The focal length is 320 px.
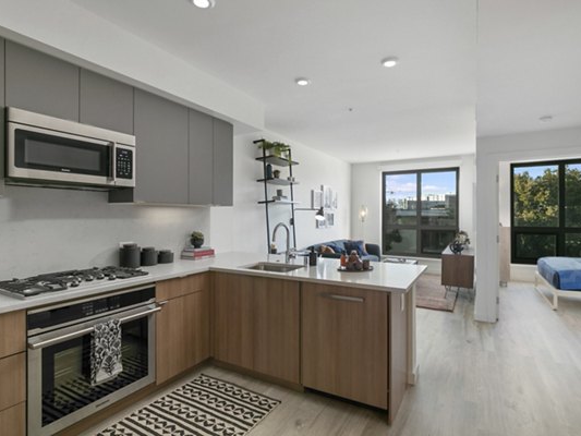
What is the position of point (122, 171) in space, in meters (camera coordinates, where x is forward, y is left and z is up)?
(2.35, 1.20, 0.33)

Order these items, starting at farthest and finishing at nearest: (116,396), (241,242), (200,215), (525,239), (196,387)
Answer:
(525,239), (241,242), (200,215), (196,387), (116,396)

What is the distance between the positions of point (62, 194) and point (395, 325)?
2.45 meters

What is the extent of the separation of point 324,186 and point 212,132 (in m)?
3.57

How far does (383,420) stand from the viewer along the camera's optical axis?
203cm

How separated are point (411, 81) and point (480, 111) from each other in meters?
0.78

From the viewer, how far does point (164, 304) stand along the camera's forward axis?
2346 mm

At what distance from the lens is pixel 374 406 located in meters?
2.03

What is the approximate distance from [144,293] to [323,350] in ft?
4.20

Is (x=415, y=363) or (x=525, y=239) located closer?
(x=415, y=363)

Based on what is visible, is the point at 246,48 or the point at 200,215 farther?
the point at 200,215

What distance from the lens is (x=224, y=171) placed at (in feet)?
10.9

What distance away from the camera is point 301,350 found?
2.29 m

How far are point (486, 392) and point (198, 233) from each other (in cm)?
281

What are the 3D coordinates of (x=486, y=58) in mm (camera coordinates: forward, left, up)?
(2057, -1289, 1048)

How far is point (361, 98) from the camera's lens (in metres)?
3.39

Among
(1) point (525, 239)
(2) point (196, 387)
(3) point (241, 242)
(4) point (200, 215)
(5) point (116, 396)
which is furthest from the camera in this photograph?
(1) point (525, 239)

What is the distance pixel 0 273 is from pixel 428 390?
118 inches

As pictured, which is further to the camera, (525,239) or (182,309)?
(525,239)

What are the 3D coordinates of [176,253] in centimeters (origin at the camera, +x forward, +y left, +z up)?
(318, 112, -35)

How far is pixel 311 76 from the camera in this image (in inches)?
113

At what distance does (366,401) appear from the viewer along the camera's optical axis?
205 centimetres

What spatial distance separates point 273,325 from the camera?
2.40m
